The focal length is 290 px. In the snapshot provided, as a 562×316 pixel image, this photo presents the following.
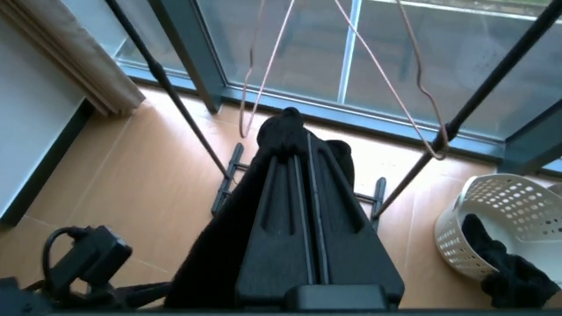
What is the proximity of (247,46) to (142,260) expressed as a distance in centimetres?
115.6

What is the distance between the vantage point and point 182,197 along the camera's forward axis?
1.493 m

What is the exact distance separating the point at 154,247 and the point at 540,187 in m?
1.658

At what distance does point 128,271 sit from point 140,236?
167mm

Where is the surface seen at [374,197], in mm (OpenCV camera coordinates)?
(468, 185, 1381)

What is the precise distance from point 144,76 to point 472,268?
1.993 m

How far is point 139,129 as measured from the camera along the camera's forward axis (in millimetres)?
1714

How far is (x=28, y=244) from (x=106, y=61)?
1032 mm

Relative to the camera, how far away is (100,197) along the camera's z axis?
1.544 m

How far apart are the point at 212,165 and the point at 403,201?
0.996 m

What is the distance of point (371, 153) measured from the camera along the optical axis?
1.497 meters

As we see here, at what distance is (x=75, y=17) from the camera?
129.0 centimetres

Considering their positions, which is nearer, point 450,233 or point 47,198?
point 450,233

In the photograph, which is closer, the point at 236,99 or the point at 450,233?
the point at 450,233

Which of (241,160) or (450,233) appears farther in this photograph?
(241,160)

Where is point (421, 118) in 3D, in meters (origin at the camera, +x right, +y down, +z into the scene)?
(0.733, -0.210, 1.453)

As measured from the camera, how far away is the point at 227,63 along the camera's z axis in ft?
5.081

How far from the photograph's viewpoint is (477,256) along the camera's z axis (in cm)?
97.4

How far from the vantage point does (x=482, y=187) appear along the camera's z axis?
1.139m

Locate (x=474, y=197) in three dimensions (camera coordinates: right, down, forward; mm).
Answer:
(876, 169, 1256)

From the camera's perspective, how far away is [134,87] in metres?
1.708
